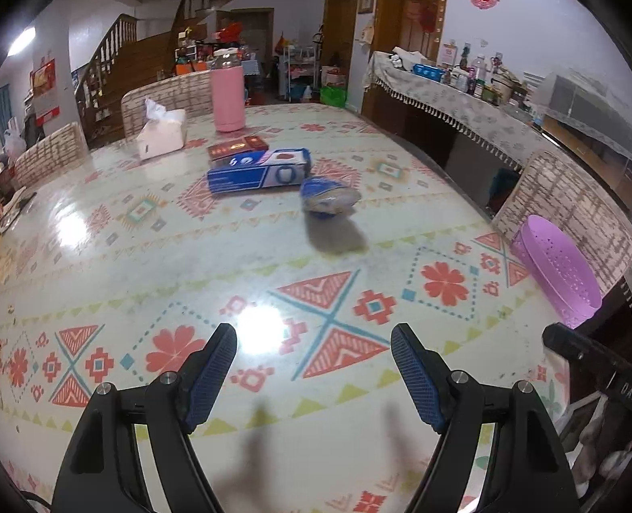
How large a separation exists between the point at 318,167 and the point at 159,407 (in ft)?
1.143

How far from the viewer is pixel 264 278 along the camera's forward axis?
20.9cm

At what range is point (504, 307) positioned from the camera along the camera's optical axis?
20.0 cm

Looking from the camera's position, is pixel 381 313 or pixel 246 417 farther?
pixel 381 313

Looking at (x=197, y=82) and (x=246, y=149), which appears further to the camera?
(x=197, y=82)

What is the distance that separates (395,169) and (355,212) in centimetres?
14.9

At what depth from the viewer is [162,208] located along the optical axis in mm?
269

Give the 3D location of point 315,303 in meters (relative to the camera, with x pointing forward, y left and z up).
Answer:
(0.196, 0.000, -0.038)

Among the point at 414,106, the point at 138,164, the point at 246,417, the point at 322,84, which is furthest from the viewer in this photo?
the point at 322,84

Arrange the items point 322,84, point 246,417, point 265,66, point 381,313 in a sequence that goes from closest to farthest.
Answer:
1. point 246,417
2. point 381,313
3. point 322,84
4. point 265,66

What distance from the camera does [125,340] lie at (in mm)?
153

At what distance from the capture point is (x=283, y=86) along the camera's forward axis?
3.251m

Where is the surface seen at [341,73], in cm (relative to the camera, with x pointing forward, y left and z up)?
(279.2, -37.0, 259.8)

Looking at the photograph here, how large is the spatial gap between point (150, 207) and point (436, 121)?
5.500ft

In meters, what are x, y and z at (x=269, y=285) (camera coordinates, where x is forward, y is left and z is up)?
(0.204, 0.039, -0.025)

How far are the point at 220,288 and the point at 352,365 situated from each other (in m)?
0.124

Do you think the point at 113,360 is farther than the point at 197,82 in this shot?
No

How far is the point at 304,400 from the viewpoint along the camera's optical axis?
14.4 centimetres

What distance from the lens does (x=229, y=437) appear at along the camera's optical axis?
12.1cm

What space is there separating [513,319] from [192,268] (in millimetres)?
327

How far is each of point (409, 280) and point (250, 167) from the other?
0.220m

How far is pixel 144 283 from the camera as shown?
19.3 centimetres

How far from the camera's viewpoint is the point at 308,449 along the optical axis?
0.121 m
